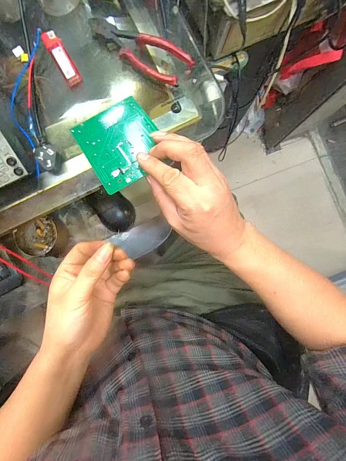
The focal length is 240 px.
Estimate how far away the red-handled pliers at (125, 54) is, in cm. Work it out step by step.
Edges: (89, 23), (177, 77)
Actual span across the line of sight ≈ 14.1 cm
Span in pixels = sqrt((177 - 89)^2 + (77 - 23)^2) = 103 px
Depth = focal length * actual span / span in pixels = 240 * 14.1 / 103 = 32.9 cm
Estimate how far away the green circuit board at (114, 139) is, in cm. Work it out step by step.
Edges: (102, 111), (142, 177)
Actual span across the line of sight ≈ 9.4 cm
Span in pixels = sqrt((142 - 102)^2 + (177 - 111)^2) = 77 px
Depth = focal length * actual span / span in pixels = 240 * 9.4 / 77 = 29.3 cm
